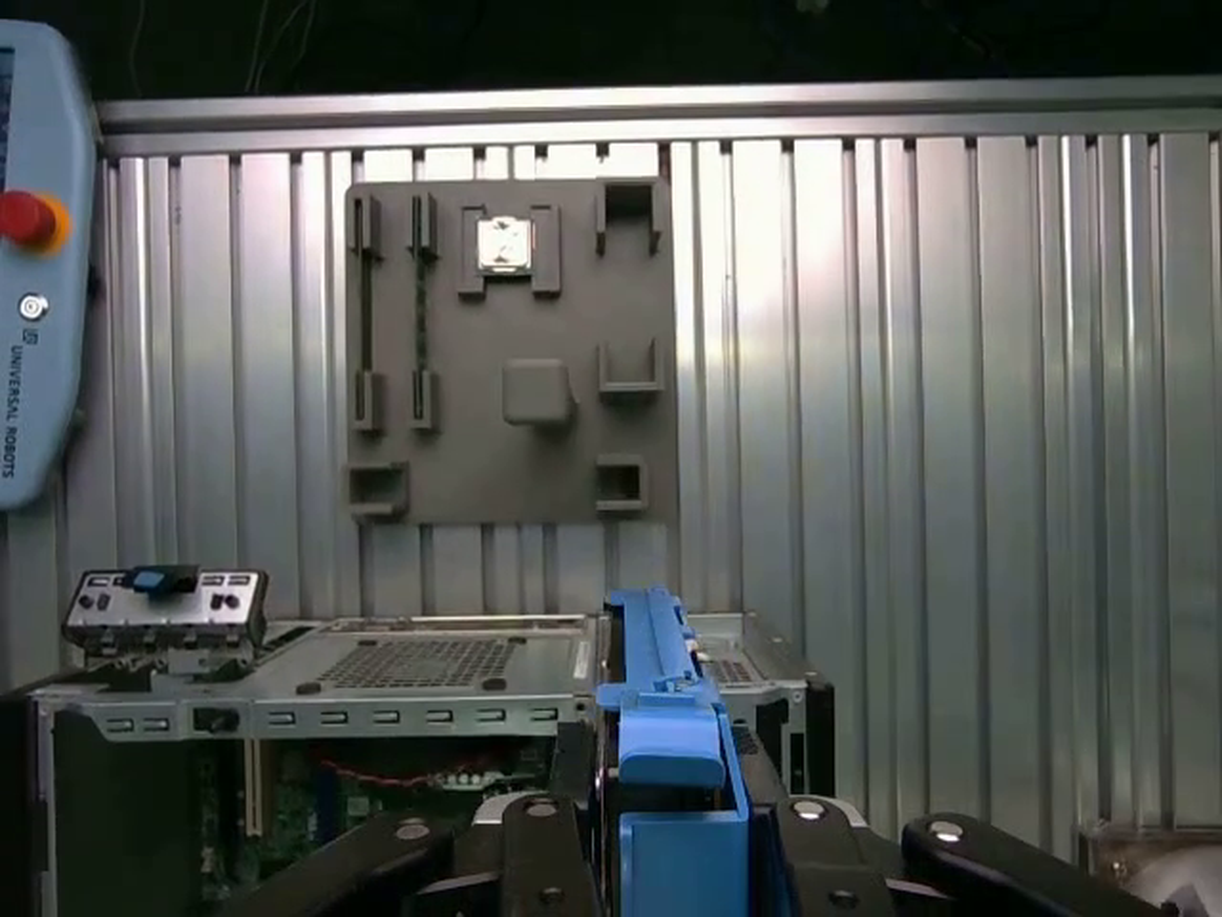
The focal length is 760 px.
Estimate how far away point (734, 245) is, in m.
0.488
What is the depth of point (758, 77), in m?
1.311
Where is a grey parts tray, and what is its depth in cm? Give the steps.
Pixel: (510, 304)
Opposite edges: (508, 183), (513, 523)
Span in pixels = √((513 - 508)² + (523 - 183)²) = 340 px
Actual span ≈ 21.5 cm
Distance from the camera = focal length × actual span / span in pixels = 760 × 21.5 / 340 = 48.1 cm
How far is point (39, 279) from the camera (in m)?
0.450
